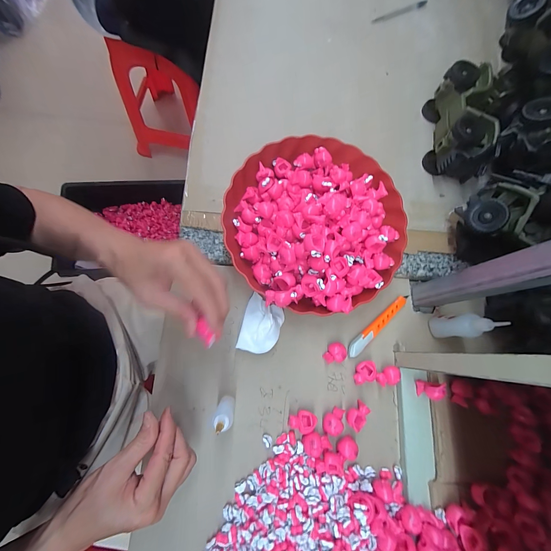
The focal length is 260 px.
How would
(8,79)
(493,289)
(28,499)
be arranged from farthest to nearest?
1. (8,79)
2. (28,499)
3. (493,289)

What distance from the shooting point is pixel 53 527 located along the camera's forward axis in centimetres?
22.1

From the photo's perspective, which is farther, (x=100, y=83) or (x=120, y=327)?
(x=100, y=83)

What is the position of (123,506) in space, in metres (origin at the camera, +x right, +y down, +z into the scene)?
(-0.128, 0.193, 0.218)

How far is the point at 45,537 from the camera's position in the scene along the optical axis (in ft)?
0.72

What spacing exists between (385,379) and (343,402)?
0.07 m

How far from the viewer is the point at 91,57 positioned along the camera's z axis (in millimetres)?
1348

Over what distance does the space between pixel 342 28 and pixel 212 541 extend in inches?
33.07

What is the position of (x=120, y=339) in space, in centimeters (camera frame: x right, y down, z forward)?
(-24.6, 10.2, 41.4)

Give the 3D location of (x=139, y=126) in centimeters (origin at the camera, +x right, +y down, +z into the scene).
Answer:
(-54.8, -60.0, 104.7)

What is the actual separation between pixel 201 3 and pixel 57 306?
873mm

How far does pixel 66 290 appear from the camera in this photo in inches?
17.03

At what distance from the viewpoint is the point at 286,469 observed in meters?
0.31

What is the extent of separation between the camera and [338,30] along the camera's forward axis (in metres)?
0.52

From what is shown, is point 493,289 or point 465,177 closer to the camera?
point 493,289

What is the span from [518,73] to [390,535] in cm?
68.7

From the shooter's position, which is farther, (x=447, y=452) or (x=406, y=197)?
(x=406, y=197)

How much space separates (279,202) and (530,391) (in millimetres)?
415

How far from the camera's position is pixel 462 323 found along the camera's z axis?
1.111 feet

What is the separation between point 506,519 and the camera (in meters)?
0.29

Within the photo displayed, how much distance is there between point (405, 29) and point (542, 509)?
0.81 m

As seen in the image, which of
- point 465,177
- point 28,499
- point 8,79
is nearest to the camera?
point 28,499

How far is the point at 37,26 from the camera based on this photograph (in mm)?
1326
